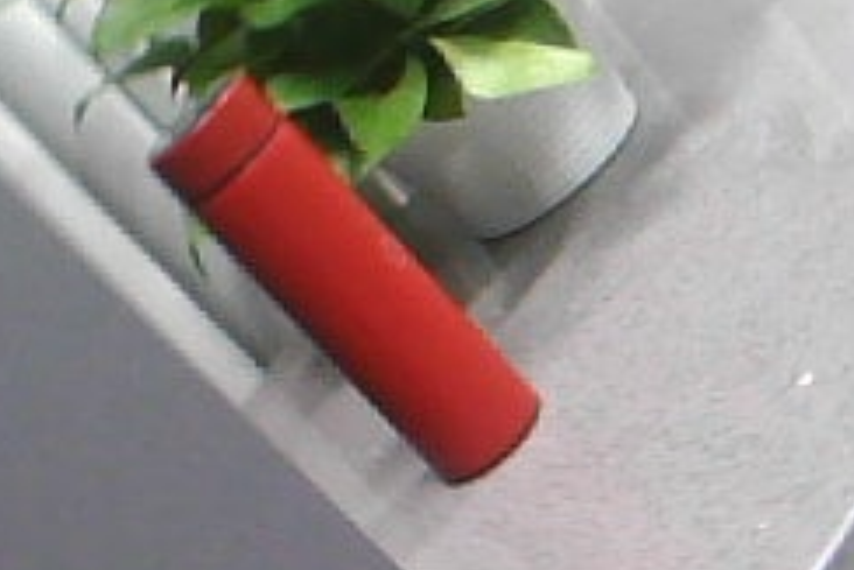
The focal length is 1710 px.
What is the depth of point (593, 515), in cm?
78.2
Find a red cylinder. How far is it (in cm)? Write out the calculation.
Position in the image: (257, 180)
Endpoints: (200, 118), (505, 451)
Size in pixels = √((505 − 200)² + (451 − 118)²) = 452 px
Real size ≈ 23.5 cm
Depth = focal length × real size ÷ size in pixels = 1710 × 23.5 ÷ 452 = 88.9 cm
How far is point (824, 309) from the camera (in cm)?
76.0
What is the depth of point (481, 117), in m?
1.070
